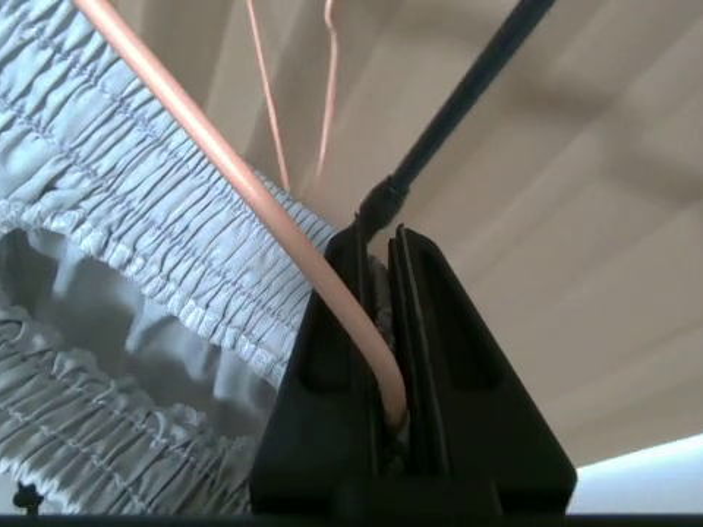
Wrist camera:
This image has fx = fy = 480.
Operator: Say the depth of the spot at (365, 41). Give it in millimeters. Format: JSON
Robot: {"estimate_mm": 596}
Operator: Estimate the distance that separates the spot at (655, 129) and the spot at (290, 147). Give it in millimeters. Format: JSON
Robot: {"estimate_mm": 496}
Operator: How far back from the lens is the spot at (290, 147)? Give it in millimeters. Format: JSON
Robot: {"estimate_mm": 752}
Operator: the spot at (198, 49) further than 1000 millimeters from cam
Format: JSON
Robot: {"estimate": false}
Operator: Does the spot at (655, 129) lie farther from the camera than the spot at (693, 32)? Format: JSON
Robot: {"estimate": true}
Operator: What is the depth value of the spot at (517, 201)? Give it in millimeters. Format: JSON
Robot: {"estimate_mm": 699}
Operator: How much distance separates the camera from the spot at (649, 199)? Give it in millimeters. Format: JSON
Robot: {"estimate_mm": 647}
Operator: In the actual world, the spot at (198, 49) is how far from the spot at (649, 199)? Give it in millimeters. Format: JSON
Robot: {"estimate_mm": 665}
